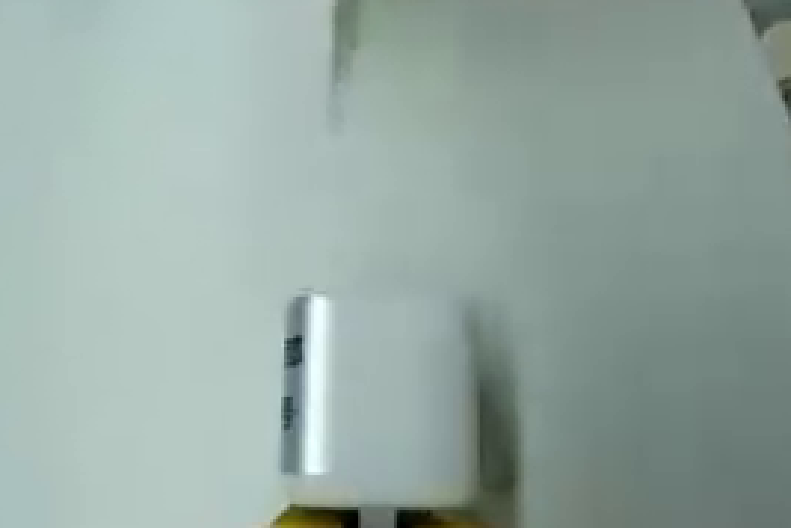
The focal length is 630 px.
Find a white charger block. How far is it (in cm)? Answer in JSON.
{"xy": [380, 366], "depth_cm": 9.8}
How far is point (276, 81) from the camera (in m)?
0.176
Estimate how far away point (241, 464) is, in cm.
13.3
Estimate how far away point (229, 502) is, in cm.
13.0
